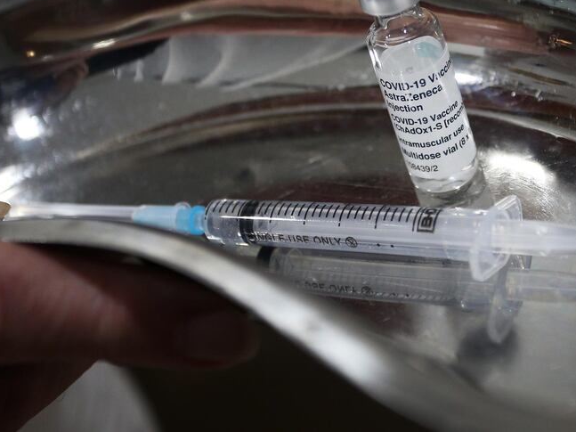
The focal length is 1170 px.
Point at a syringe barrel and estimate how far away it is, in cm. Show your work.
Location: (346, 226)
Endpoints: (205, 221), (477, 232)
Size in the image = sqrt((477 - 205)**2 + (232 - 221)**2) = 272 px
Actual size ~ 6.3 cm
Distance from the camera = focal length * actual size / size in the image = 1170 * 6.3 / 272 = 27.1 cm
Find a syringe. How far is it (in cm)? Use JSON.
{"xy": [368, 227], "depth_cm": 26.7}
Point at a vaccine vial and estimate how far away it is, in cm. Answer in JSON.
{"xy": [417, 80], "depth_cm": 26.1}
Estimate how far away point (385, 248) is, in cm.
26.7
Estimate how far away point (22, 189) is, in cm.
33.8
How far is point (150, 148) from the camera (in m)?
0.33
